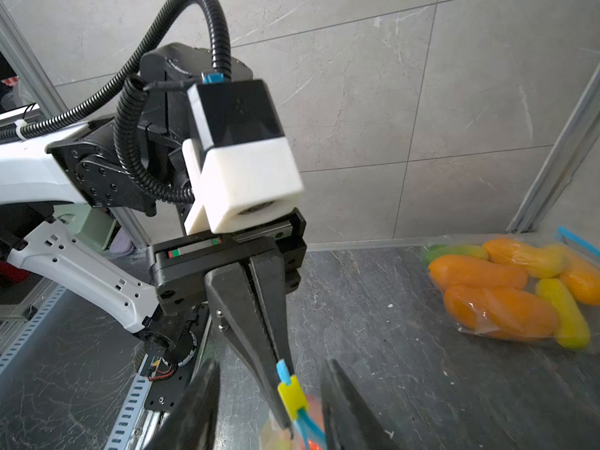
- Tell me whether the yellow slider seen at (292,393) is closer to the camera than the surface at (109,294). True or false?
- true
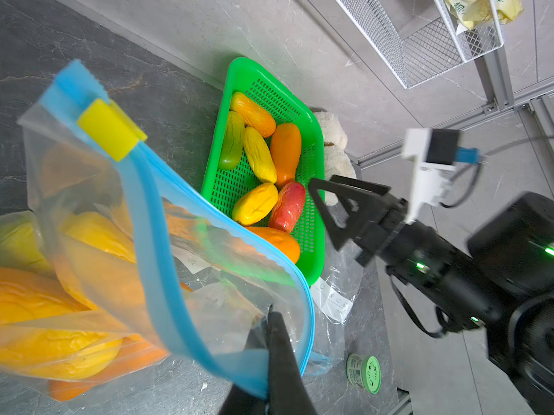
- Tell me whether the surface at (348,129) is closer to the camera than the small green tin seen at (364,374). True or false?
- false
